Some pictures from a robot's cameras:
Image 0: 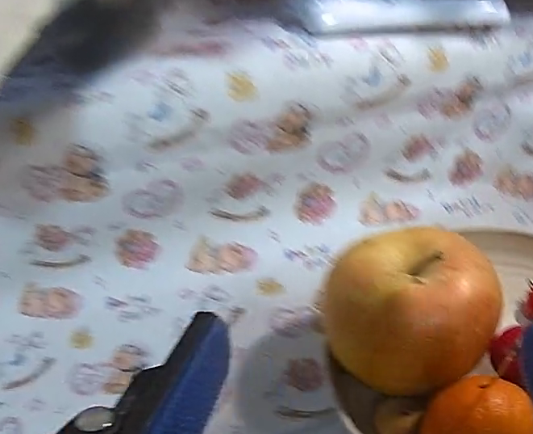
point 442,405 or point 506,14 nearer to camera point 442,405
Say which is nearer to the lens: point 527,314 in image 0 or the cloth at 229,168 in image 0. point 527,314 in image 0
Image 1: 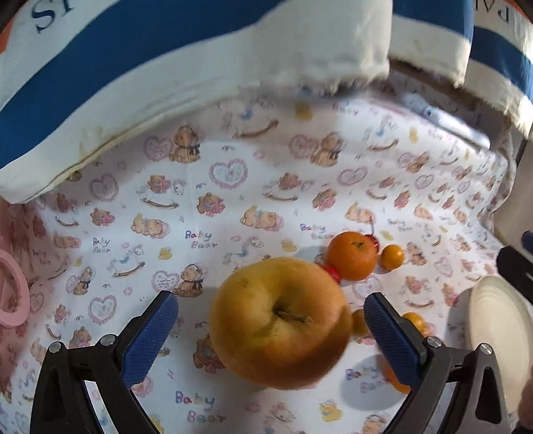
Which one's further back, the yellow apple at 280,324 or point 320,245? point 320,245
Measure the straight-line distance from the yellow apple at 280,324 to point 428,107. 31.8 cm
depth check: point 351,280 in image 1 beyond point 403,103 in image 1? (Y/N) N
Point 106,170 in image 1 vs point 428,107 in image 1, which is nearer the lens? point 106,170 in image 1
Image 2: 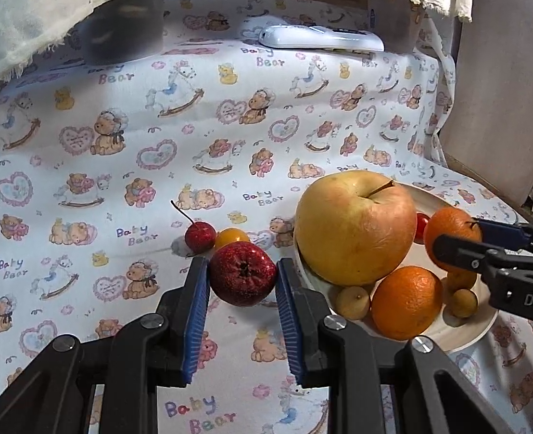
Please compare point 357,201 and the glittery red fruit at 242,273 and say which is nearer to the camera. the glittery red fruit at 242,273
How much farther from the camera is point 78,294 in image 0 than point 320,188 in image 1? 9.5 cm
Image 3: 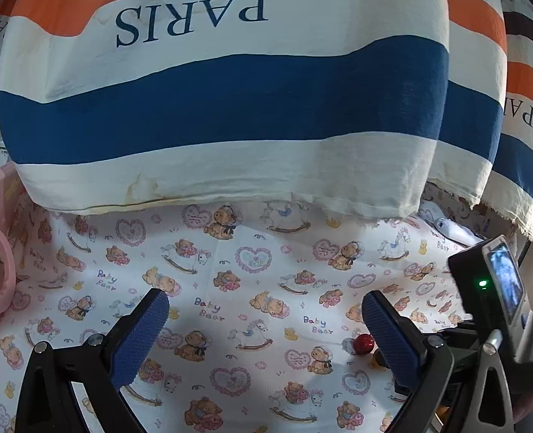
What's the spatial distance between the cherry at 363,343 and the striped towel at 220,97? 28.0 cm
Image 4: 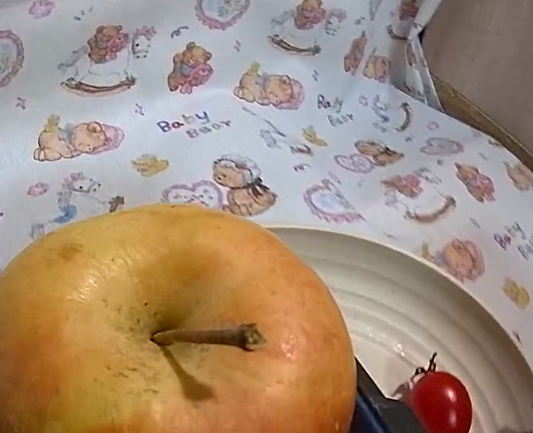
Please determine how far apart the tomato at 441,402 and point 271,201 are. 12.0 cm
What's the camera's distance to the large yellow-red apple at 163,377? 6.8 cm
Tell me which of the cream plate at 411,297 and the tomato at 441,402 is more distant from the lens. the cream plate
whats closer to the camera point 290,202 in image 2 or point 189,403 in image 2 point 189,403 in image 2
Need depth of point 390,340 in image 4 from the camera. 16.5 cm
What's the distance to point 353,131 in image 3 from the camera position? 12.1 cm
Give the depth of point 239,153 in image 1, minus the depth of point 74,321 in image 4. 12.6 cm
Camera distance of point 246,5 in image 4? 23.9 cm
